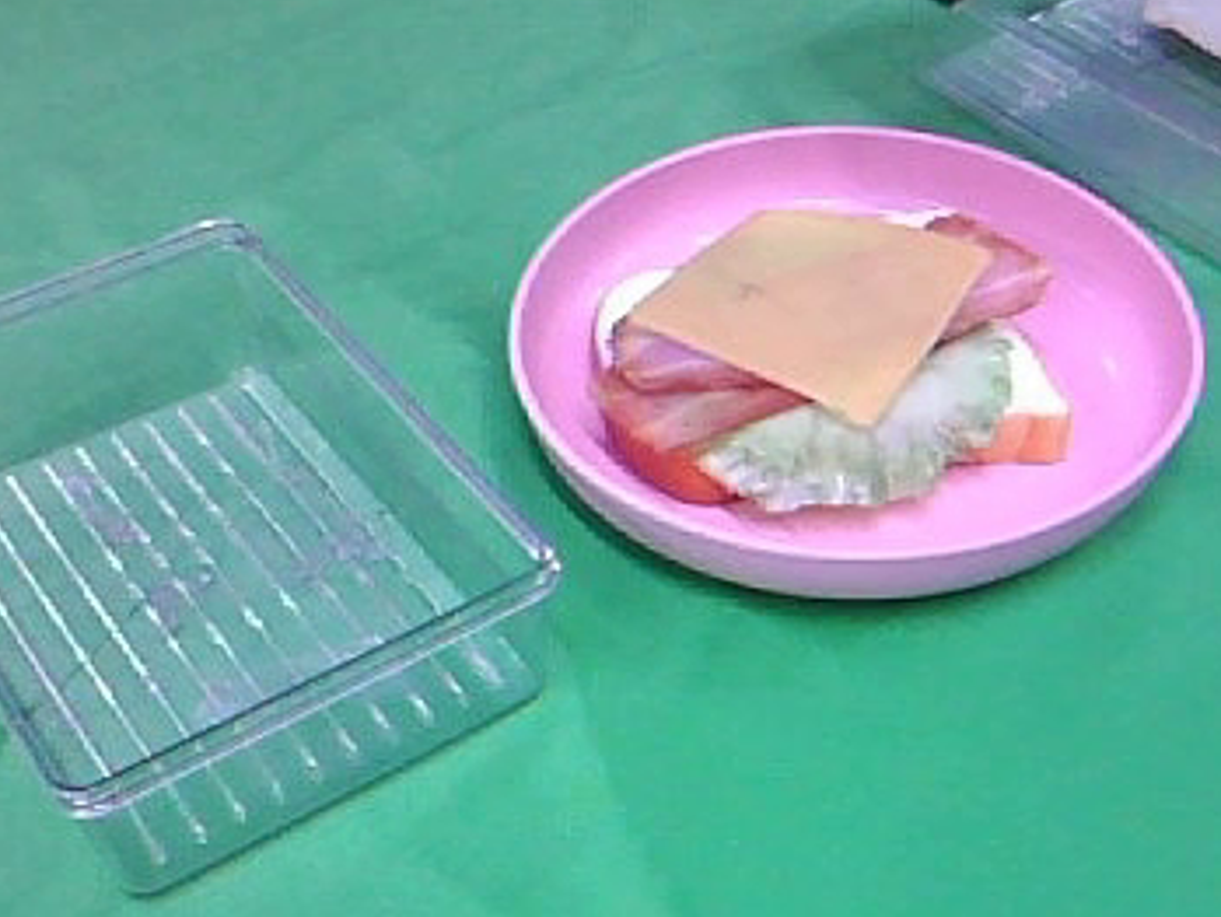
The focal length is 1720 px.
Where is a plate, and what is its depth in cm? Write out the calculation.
Location: (1117, 327)
Endpoints: (512, 362), (1201, 362)
Size in the image = 1201 - 512 = 689 px
Actual size: about 20.7 cm
Distance from the camera = focal length * actual size / size in the image = 1720 * 20.7 / 689 = 51.7 cm
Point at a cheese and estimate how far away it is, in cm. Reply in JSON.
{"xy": [823, 302], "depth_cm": 52.7}
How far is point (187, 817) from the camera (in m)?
0.42
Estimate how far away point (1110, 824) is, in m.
0.44
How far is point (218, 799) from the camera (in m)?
0.42
